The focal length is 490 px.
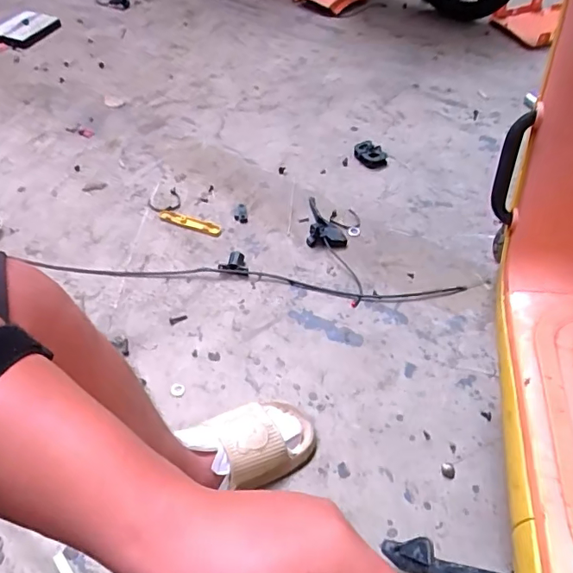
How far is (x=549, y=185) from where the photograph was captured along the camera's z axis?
585 mm

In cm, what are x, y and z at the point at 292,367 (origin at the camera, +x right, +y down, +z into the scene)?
(1.1, 14.3, 87.6)

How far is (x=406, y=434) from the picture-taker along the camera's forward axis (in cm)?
79.8

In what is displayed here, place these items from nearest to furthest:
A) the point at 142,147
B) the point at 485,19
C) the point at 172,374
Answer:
the point at 172,374
the point at 142,147
the point at 485,19

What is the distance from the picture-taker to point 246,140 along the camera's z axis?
50.21 inches

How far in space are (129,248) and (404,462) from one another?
700mm

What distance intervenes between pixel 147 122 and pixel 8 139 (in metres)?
0.364

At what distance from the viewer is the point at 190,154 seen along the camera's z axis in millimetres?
1279

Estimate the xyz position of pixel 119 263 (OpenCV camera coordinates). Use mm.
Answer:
(-355, -49, 1048)

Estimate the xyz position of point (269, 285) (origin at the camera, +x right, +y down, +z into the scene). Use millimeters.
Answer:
(-34, -3, 990)

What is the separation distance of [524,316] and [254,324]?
49.0 cm

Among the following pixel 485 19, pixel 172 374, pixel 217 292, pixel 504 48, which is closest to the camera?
pixel 172 374

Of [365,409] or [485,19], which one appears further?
[485,19]

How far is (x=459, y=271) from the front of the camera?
1010mm

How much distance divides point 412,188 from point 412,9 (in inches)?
41.19

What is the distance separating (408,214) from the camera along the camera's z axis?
3.688ft

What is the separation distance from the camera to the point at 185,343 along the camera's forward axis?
920 millimetres

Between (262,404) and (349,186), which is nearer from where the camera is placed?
(262,404)

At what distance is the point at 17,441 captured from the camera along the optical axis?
0.221 m

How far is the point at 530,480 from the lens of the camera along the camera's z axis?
1.555 ft

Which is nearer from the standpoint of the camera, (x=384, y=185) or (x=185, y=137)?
(x=384, y=185)

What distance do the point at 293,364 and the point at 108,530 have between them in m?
0.671

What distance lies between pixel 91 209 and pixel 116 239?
127 mm
